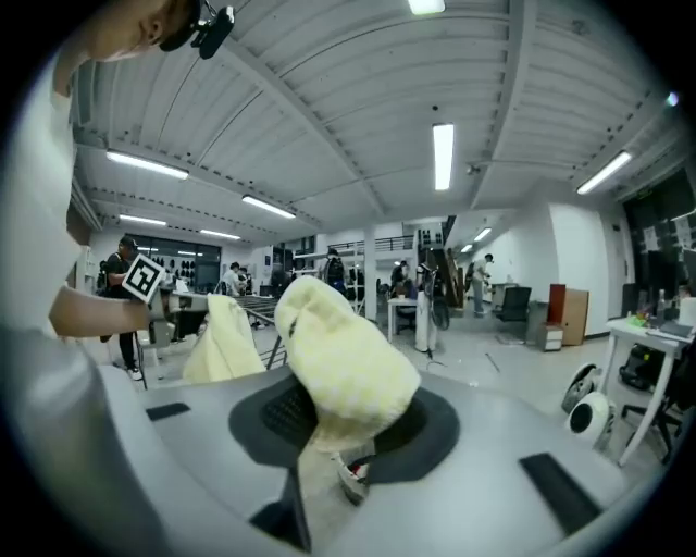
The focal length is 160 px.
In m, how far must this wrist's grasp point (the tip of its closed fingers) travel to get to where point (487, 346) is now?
3.173

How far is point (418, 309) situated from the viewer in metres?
2.356

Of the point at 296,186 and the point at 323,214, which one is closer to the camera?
the point at 296,186

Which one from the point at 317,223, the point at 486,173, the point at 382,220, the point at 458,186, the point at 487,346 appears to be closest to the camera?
the point at 486,173

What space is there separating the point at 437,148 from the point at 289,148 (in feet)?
6.048

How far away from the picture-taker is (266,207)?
2.715 metres

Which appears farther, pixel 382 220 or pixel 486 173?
pixel 382 220

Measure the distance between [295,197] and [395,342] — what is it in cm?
347.6

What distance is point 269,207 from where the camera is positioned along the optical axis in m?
2.745

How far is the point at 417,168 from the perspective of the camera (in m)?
2.202

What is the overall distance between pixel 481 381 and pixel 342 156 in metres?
3.147

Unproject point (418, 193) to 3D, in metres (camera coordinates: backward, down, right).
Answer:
(-2.958, -1.780, 1.348)

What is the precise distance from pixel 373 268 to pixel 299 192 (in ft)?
7.795

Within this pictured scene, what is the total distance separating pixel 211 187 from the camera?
7.471 feet

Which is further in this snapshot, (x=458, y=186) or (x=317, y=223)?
(x=317, y=223)

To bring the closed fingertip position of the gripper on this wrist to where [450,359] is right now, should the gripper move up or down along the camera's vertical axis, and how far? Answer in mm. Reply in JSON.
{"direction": "down", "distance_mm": 1024}

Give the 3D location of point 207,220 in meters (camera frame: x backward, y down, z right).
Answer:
(-3.520, -1.681, -4.014)

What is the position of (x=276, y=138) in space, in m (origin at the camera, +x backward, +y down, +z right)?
(-1.580, -1.802, -0.949)

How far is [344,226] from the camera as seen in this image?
4354mm

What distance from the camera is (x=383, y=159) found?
6.801 ft

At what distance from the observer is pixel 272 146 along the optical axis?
1691 millimetres

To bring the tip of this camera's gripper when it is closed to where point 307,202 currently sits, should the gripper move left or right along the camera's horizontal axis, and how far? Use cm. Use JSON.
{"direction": "left", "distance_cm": 99.5}

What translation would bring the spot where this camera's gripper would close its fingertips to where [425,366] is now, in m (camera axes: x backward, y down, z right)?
(-1.720, 1.024, 0.941)

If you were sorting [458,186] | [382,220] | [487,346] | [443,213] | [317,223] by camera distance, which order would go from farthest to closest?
[317,223]
[382,220]
[443,213]
[458,186]
[487,346]

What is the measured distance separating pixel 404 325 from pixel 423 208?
8.889 ft

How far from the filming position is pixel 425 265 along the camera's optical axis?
234.7 centimetres

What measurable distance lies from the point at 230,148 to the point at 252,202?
1.024m
